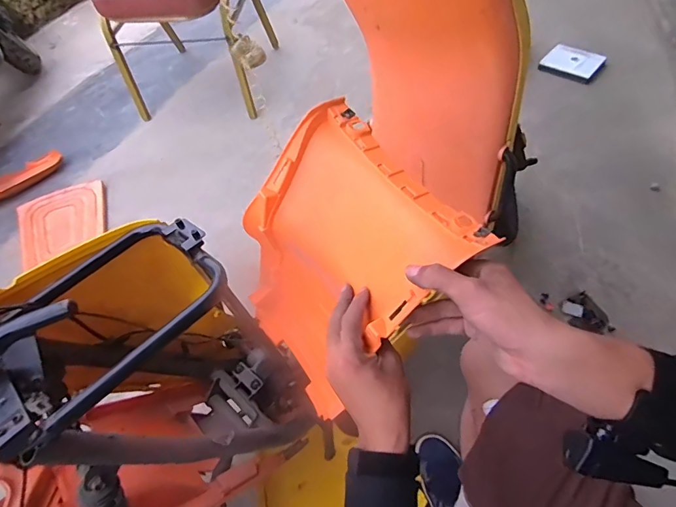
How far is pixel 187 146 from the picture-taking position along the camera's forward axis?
159.0 cm

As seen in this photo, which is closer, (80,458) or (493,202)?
(80,458)

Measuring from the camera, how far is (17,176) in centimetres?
147.1

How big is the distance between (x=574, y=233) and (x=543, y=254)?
0.108 metres

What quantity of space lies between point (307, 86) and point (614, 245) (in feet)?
3.648

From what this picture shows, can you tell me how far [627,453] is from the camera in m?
0.339

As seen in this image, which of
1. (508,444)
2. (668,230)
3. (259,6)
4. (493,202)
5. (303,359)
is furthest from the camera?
(259,6)

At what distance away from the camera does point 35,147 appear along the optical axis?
1.576m

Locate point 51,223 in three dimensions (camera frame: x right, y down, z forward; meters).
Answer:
(-0.876, -0.093, 1.350)

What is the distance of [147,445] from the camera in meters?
0.500

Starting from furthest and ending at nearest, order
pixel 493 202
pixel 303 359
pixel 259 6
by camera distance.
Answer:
pixel 259 6
pixel 493 202
pixel 303 359

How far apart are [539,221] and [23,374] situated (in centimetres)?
123.2

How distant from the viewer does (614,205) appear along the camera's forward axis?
4.280 feet

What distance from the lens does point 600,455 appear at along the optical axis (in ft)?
1.119

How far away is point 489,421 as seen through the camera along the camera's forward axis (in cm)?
52.3

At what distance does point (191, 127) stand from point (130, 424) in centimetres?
119.4

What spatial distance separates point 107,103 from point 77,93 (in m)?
0.120

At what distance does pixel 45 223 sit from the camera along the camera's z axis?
135.0 cm

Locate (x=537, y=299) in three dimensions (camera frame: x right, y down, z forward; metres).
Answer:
(0.507, 0.117, 1.118)

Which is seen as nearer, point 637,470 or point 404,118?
point 637,470

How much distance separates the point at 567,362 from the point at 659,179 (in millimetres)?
1323

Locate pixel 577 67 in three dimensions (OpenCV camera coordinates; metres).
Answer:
(0.872, -0.677, 1.603)

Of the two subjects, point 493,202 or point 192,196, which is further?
point 192,196
